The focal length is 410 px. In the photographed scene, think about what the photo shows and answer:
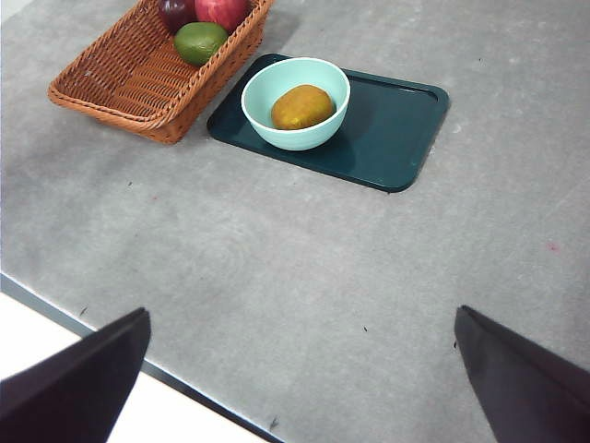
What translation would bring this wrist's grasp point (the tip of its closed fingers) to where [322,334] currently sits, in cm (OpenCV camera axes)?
(1.6, 7.1, 24.2)

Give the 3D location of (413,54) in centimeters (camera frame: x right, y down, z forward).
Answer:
(14.8, -22.0, 55.5)

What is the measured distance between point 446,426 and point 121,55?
23.14 inches

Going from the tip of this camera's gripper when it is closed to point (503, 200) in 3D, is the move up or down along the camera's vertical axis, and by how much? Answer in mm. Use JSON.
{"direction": "up", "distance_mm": 49}

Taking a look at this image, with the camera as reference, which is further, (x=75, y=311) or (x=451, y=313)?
(x=75, y=311)

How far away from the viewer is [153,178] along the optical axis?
0.493 m

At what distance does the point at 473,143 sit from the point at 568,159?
0.308ft

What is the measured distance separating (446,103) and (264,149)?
0.723 ft

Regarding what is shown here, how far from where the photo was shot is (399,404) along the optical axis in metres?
0.328

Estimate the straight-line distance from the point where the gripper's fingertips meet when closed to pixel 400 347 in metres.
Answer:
0.255

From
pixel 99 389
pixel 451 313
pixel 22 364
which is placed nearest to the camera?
pixel 99 389

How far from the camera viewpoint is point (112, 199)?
18.99 inches

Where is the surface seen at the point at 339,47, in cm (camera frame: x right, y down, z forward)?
(5.2, -24.2, 58.5)

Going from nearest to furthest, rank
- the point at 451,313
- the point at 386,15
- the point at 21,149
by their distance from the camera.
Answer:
the point at 451,313, the point at 21,149, the point at 386,15

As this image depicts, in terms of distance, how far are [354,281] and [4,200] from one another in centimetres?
43.4

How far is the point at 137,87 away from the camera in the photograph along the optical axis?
580 mm

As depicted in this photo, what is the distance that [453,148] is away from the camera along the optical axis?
1.511ft

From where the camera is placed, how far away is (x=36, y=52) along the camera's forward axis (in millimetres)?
679

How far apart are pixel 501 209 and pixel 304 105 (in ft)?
0.759

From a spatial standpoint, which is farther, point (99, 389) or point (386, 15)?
point (386, 15)

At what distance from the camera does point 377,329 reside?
36.2cm

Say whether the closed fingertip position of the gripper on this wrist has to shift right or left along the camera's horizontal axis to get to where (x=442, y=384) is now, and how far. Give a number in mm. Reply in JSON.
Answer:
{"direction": "right", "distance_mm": 110}

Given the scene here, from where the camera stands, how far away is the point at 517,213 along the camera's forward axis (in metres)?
0.406

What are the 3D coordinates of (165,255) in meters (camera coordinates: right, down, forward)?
(-0.142, 0.036, 0.431)

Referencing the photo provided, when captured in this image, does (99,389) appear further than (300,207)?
No

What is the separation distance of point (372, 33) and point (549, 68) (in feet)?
0.761

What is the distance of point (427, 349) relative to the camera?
348 mm
